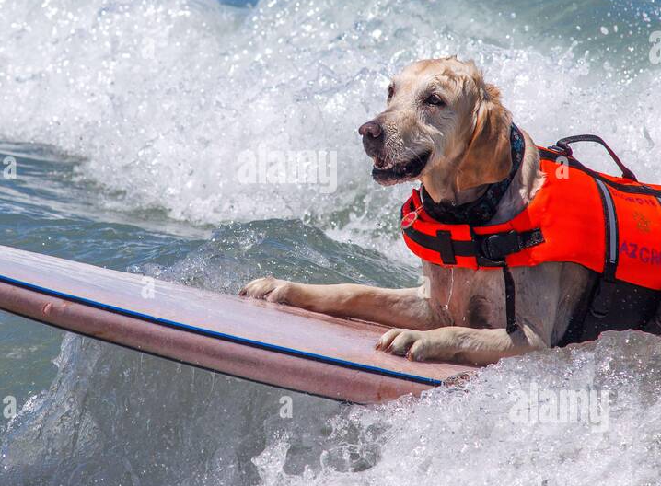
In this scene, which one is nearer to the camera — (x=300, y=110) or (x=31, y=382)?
(x=31, y=382)

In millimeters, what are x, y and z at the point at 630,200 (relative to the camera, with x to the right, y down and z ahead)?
(1057, -152, 4466)

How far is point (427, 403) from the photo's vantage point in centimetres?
413

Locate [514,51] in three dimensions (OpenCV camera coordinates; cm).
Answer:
(129, -135, 884)

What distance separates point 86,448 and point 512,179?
1874mm

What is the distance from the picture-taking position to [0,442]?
486 cm

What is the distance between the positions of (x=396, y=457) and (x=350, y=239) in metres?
3.51

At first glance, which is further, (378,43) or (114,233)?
(378,43)

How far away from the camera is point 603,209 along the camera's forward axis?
14.3 ft

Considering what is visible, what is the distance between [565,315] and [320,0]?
20.6ft

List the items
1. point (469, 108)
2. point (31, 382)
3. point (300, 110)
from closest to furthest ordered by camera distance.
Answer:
point (469, 108) < point (31, 382) < point (300, 110)

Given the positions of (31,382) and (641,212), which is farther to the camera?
(31,382)

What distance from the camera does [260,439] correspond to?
15.1ft

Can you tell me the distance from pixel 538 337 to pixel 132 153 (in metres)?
4.99

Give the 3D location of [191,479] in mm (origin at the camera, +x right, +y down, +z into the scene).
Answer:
(-503, 857, 4563)

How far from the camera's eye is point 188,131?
8766 mm

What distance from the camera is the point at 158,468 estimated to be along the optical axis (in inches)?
182

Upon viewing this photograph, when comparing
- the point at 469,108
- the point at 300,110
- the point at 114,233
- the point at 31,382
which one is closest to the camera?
the point at 469,108

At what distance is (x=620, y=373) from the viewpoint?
4.36 m

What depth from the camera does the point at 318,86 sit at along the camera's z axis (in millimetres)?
8736

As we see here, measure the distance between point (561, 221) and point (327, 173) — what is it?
4014 millimetres

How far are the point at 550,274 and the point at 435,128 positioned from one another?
0.66 meters

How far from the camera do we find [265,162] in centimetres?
843
